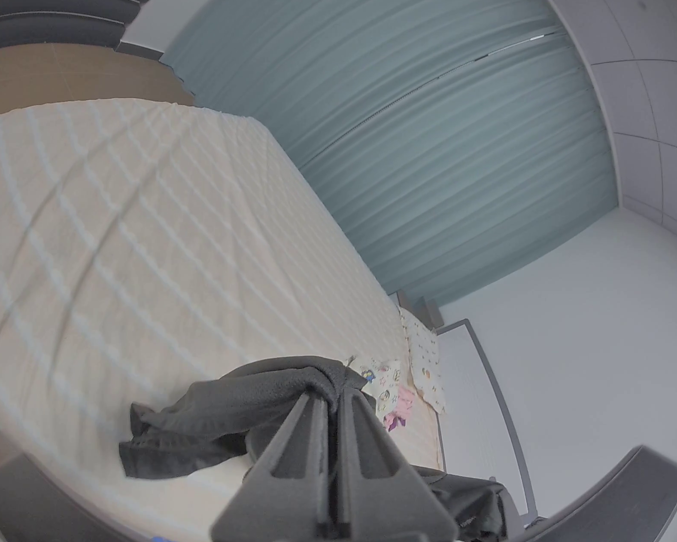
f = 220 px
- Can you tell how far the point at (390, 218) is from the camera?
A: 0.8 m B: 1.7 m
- B
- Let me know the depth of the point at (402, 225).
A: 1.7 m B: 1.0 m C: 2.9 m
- A
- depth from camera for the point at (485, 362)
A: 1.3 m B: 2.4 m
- A
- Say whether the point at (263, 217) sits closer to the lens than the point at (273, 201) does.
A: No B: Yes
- B
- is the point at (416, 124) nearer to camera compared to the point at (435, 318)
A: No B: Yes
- B
